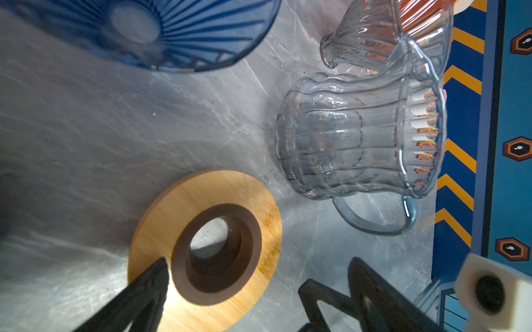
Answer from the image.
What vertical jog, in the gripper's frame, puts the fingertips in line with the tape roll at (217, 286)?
3.6 centimeters down.
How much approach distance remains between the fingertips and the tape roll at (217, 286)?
1.5 centimeters.
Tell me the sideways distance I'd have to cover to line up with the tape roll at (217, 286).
2.7 centimeters left.
